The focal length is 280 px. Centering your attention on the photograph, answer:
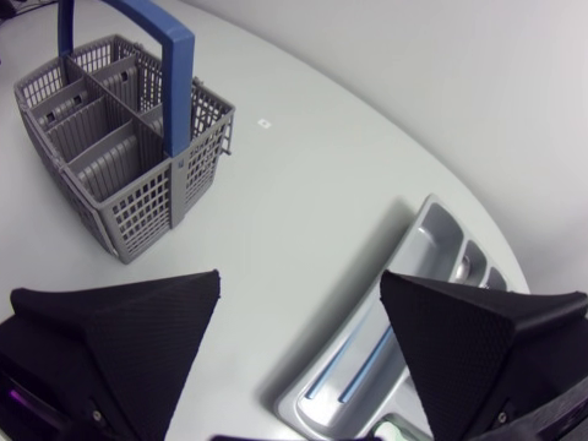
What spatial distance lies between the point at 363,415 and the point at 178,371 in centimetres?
23.0

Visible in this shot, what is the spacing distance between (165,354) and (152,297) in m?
0.019

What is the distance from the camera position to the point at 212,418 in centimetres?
19.8

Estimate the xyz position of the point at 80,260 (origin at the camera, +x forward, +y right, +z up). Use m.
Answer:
(0.220, -0.217, -0.043)

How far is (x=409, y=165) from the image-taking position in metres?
0.500

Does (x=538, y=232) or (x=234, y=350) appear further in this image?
(x=538, y=232)

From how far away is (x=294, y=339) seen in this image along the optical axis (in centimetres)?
26.5

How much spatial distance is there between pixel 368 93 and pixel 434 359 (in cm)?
61.3

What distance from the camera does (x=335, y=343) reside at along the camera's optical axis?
235 millimetres

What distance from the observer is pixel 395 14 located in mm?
412

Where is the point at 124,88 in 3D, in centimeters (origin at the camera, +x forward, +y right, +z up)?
(26.1, -20.5, 15.4)

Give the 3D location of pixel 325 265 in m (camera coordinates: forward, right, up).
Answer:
(0.323, 0.036, -0.053)

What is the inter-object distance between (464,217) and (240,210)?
0.444m

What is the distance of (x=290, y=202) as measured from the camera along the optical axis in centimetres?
35.2

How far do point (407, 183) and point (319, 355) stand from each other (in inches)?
13.85

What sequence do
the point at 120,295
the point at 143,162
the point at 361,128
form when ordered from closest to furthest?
the point at 120,295 → the point at 143,162 → the point at 361,128

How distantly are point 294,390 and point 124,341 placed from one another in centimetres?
20.0

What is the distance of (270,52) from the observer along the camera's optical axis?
0.544m

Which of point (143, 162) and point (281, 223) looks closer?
point (143, 162)

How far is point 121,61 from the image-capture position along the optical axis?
9.35 inches

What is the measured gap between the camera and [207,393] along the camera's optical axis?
209 millimetres

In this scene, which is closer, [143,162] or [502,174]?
[143,162]

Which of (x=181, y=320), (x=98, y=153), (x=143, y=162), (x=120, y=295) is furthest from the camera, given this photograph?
(x=143, y=162)
